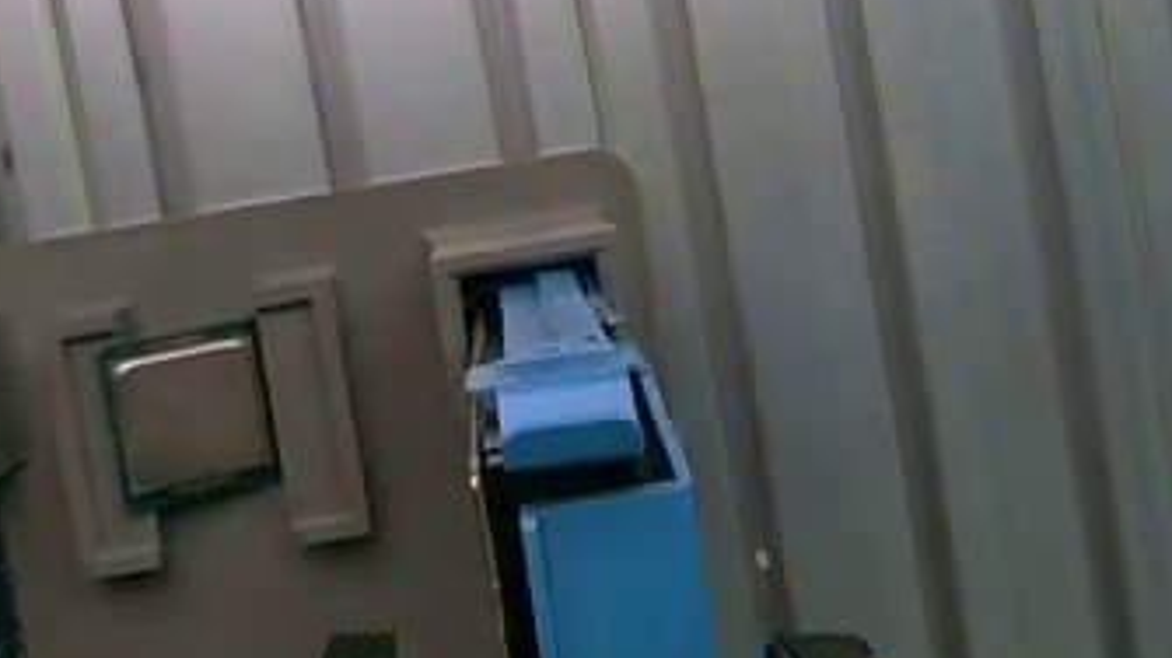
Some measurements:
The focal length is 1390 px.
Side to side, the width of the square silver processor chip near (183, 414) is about 0.032 m.
